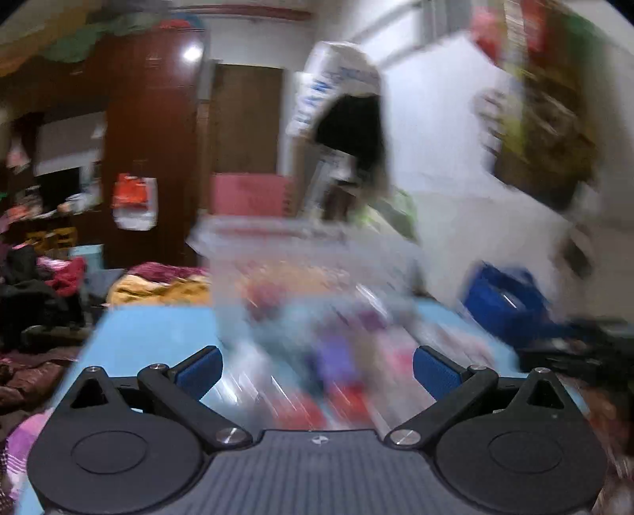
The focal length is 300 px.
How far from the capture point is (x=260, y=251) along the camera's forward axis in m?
0.286

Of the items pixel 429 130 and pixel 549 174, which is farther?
pixel 429 130

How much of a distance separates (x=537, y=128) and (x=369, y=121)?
105.6 centimetres

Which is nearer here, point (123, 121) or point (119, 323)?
point (119, 323)

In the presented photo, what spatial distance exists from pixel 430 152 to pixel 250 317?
1090 millimetres

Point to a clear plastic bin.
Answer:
(277, 246)

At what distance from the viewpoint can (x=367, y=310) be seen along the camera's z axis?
0.322m

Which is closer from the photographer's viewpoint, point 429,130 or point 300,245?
point 300,245

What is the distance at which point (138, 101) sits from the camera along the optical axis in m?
1.768

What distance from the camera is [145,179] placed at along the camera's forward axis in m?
1.996

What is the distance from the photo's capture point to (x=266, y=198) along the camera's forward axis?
2.826 metres

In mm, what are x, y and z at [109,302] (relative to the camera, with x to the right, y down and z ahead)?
(-856, 90, 1001)

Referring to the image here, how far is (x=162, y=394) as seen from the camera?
75 mm

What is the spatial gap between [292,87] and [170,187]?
1.637 m

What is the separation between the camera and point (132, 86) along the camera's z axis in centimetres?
169.7

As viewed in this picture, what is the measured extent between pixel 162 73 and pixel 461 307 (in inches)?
104.50

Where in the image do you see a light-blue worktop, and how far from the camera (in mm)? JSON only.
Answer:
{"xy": [151, 333], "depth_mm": 328}

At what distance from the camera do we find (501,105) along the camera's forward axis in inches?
19.29

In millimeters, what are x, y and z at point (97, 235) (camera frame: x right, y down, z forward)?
(-1892, -387, 2011)
